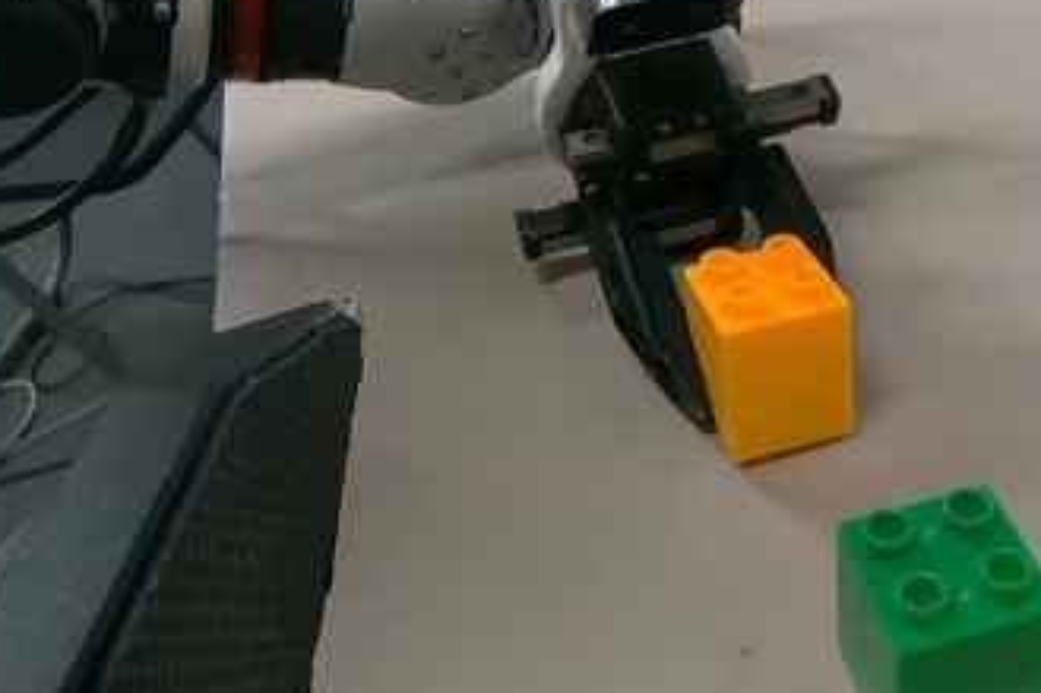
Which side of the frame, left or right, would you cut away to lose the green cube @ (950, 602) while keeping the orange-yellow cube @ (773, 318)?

Right

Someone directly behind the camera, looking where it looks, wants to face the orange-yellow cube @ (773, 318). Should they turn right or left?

Right

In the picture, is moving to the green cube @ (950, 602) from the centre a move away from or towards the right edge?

Towards

